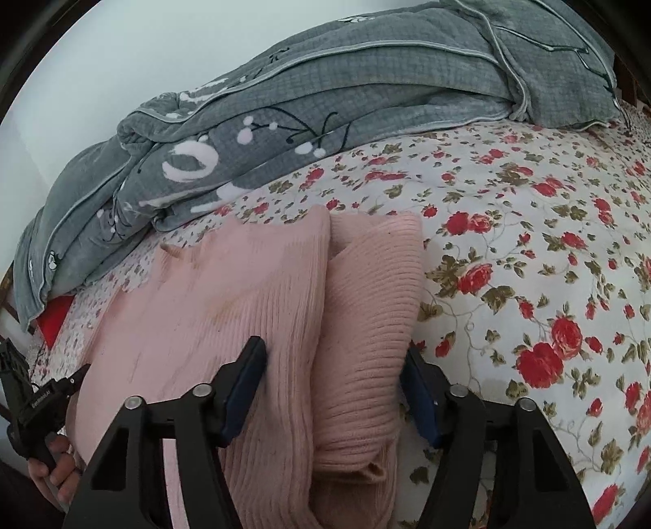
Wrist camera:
- the depth at the point at (x=267, y=335)? Roughly is fine. Use a full sentence.
- The point at (x=267, y=335) lies at roughly 11 centimetres from the camera.
- The heaped grey blanket at (x=325, y=93) — depth? Roughly is fine. Use a full sentence.
- In this image, the depth of the heaped grey blanket at (x=325, y=93) is roughly 24 centimetres.
- Do you see a floral bed anywhere? (yes/no)
- Yes.
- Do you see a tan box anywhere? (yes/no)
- No.
